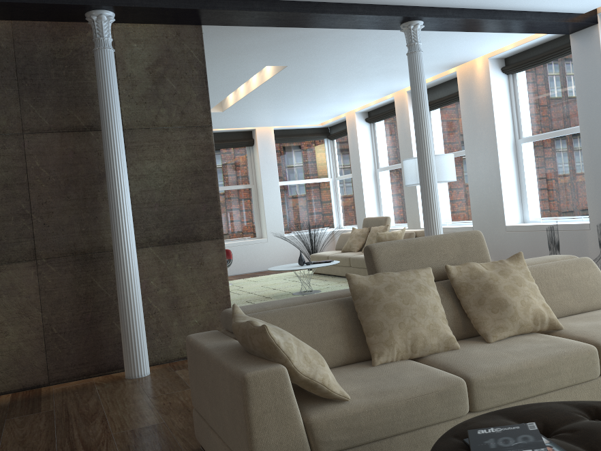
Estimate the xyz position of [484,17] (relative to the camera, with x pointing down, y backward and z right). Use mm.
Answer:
(-2092, -6027, 1845)

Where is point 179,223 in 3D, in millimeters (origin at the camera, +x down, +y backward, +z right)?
(-21, -5224, -1046)

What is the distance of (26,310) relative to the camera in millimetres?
4747

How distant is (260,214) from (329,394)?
10631mm

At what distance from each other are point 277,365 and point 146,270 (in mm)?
3041

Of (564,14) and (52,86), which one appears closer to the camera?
(52,86)

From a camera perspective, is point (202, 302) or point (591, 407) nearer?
point (591, 407)

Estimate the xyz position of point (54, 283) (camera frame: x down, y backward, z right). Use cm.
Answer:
(46, -483, -196)

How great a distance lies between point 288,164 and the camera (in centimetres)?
1334

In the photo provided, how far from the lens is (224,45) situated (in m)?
6.37

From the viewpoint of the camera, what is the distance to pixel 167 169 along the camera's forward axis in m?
5.19

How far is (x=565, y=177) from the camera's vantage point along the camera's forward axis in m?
7.73

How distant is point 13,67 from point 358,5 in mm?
2983

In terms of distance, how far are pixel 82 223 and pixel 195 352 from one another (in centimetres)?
243

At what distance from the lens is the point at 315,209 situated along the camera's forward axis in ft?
44.4

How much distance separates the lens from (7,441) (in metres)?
3.57

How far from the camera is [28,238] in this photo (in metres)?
4.76

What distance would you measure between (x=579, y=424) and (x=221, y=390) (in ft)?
4.44

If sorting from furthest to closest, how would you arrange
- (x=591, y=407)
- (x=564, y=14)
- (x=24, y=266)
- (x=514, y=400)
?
(x=564, y=14) → (x=24, y=266) → (x=514, y=400) → (x=591, y=407)

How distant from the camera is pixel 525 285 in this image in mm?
3330

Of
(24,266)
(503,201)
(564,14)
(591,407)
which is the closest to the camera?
(591,407)

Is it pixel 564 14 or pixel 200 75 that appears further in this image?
pixel 564 14

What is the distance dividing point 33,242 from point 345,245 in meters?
6.34
